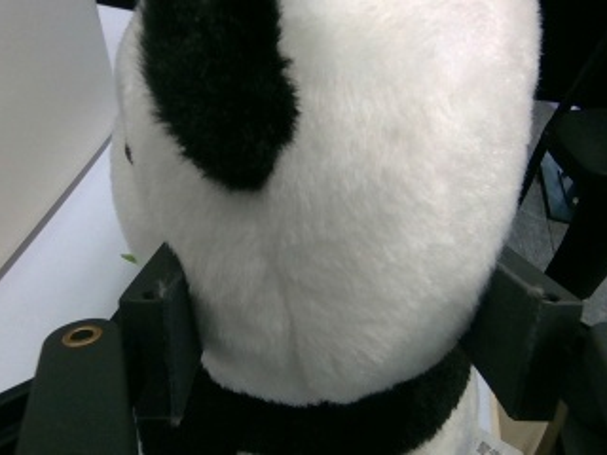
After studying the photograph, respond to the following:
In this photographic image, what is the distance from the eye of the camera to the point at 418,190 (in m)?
0.062

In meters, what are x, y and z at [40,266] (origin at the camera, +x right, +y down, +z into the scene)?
(-0.171, 0.025, 0.262)

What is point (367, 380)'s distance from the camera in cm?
7.3

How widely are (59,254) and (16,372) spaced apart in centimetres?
7.8

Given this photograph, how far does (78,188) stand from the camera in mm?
304

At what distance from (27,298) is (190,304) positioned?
0.224m

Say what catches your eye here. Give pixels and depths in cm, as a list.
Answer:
- panda [346, 190]: 6.1 cm

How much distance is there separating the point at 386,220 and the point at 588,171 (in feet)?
1.189

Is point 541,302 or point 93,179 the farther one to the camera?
point 93,179

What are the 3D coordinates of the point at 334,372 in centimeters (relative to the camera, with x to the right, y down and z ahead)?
(0.5, 2.5, 7.2)

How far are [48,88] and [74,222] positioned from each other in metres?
0.091

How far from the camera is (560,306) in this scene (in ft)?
0.213

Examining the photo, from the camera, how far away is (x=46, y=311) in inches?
9.60

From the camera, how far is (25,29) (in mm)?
217

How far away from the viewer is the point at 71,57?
26.1cm

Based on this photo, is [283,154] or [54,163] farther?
[54,163]

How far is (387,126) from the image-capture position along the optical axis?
5.9 cm
